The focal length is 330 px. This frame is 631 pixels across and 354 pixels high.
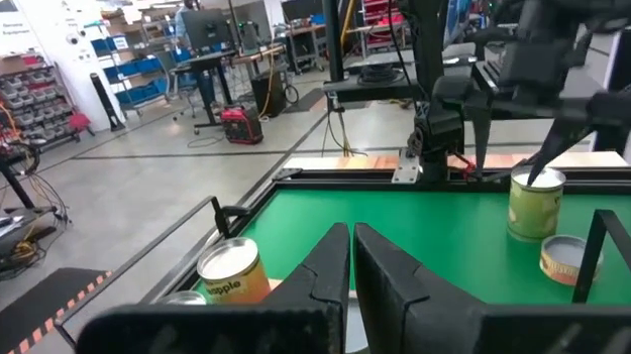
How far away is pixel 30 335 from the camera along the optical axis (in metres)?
1.760

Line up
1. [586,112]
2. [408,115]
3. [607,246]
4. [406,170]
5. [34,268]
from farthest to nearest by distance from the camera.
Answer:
1. [408,115]
2. [34,268]
3. [406,170]
4. [607,246]
5. [586,112]

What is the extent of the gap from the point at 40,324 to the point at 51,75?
495.8 cm

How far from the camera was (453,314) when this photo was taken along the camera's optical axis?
0.041 meters

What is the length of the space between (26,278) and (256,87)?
3.342 metres

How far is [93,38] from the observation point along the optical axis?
527.9 centimetres

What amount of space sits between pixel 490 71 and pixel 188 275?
1.084m

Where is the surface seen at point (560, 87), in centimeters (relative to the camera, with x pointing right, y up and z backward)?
(24.6, 9.0, -32.1)

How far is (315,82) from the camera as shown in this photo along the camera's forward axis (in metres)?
5.875

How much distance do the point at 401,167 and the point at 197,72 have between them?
4.101 meters

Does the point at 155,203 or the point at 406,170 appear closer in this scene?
the point at 406,170

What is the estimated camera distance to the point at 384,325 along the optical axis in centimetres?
6.9

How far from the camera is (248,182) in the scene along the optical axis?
117.02 inches

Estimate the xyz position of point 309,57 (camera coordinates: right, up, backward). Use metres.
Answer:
(-0.110, 2.210, -6.084)

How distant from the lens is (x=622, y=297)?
1.241 feet

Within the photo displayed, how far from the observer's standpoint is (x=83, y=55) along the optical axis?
526.4cm

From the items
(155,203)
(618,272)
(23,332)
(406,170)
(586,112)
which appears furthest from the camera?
(155,203)

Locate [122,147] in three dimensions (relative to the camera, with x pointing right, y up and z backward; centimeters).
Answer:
(-280.9, 42.5, -478.2)

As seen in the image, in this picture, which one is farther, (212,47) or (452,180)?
(212,47)

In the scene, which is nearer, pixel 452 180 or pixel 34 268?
pixel 452 180

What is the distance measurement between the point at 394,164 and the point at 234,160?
9.530ft

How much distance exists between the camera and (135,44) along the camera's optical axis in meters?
5.563

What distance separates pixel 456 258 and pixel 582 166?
35.2 centimetres
